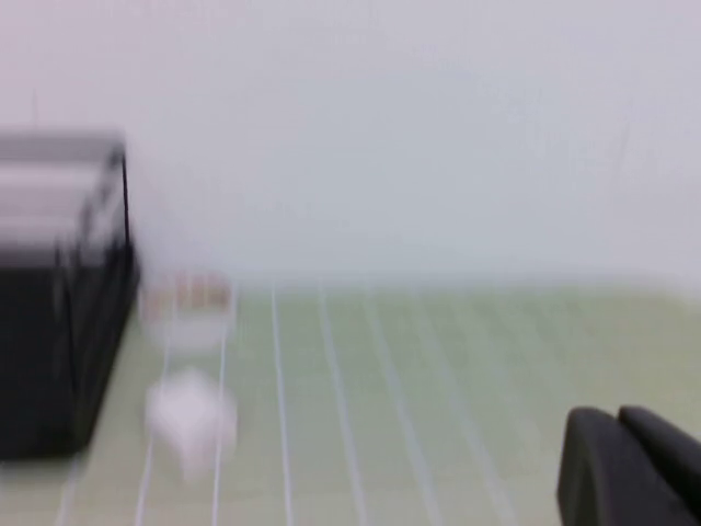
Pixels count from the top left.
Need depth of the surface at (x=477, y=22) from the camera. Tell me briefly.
25.8 inches from the camera.
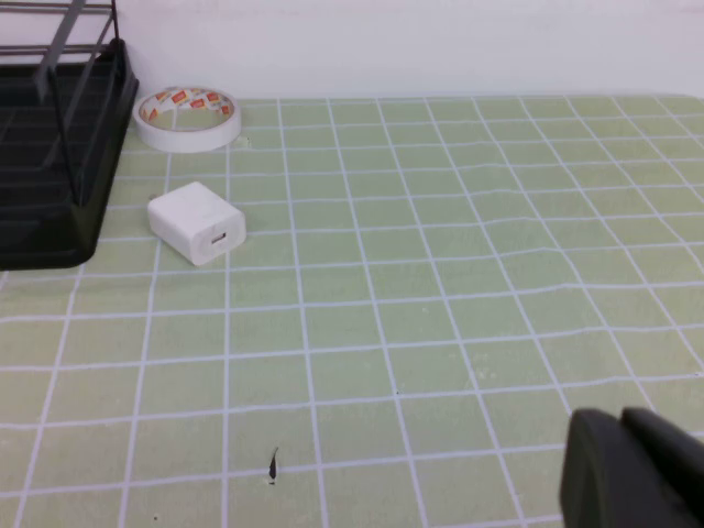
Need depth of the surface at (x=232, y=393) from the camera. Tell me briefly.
15.5 inches from the camera.
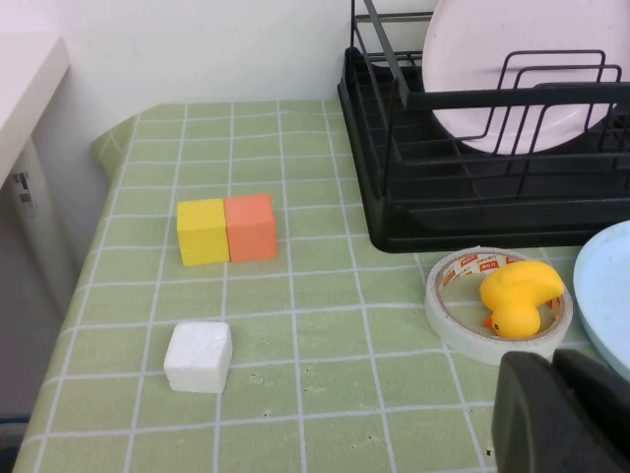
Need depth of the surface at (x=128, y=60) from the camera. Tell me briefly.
25.7 inches from the camera.
